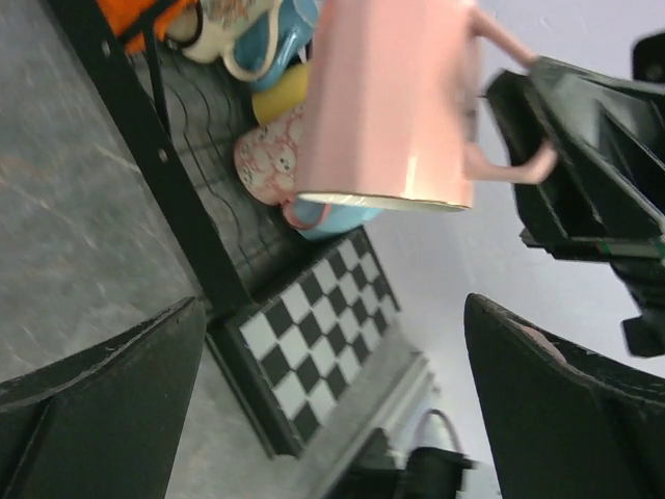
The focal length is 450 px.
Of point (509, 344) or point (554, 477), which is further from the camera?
point (509, 344)

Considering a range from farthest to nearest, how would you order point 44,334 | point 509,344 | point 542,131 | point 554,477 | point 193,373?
point 44,334
point 542,131
point 193,373
point 509,344
point 554,477

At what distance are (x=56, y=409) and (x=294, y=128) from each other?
40.5 centimetres

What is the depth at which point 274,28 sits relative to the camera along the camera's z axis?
1.540 ft

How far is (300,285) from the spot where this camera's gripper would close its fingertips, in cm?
37.0

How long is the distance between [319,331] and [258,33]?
1.100 feet

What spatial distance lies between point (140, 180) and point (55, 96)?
3.75 inches

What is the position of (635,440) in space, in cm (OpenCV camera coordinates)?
(4.3, 2.7, 6.2)

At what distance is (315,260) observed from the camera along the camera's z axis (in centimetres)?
55.3

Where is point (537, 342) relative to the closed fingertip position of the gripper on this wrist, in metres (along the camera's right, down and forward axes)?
(0.046, 0.002, -0.050)

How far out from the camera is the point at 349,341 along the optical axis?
1.849 feet

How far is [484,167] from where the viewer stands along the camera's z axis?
0.185 metres

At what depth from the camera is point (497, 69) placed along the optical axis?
62.3 cm

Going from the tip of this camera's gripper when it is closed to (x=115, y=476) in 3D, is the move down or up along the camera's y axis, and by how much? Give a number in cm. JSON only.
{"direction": "down", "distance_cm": 2.6}

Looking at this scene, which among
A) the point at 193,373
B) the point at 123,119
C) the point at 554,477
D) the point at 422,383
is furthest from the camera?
the point at 422,383

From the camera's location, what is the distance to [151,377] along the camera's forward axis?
0.106m

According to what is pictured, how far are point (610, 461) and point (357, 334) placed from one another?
520 millimetres

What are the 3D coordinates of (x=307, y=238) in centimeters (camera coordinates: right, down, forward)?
(-3.2, -1.4, 56.5)

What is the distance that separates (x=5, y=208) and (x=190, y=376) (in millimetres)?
285

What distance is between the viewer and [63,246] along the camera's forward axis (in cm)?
35.5

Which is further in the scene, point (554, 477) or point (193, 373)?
point (193, 373)

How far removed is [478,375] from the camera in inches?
5.37

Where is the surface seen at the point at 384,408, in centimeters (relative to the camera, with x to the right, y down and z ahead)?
(7.7, 23.2, 65.5)

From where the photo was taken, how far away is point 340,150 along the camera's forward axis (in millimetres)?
183

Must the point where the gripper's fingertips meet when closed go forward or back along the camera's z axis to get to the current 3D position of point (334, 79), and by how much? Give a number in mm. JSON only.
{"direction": "forward", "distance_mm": 36}

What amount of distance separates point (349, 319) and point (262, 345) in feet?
0.527
